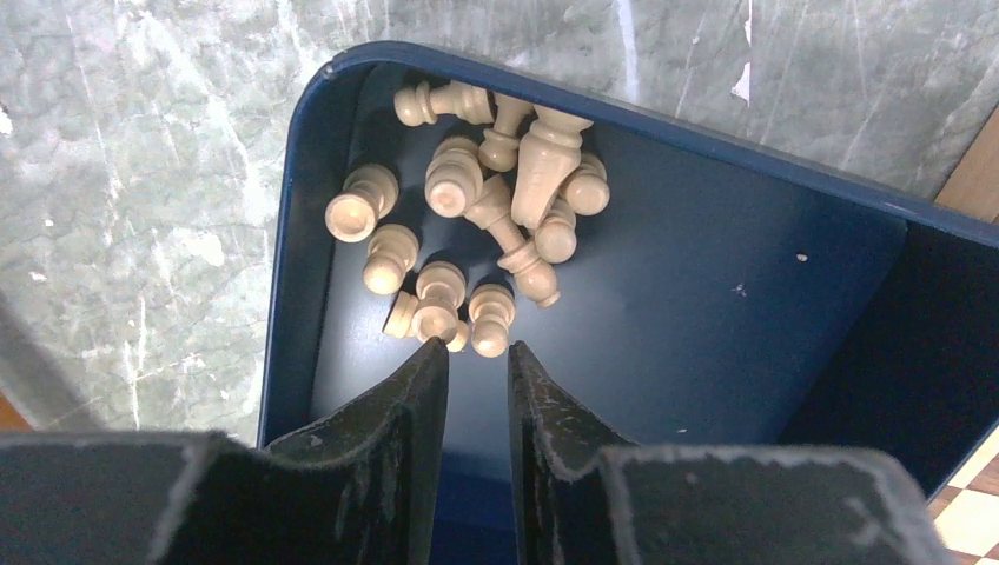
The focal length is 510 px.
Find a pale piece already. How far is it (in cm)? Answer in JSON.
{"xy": [362, 205], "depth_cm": 13.2}
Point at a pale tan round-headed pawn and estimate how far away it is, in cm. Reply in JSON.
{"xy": [490, 303], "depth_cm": 16.7}
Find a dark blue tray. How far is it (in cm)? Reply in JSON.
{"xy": [722, 341], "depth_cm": 18.5}
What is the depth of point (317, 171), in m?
0.12
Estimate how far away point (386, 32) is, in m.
0.14
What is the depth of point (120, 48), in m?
0.15
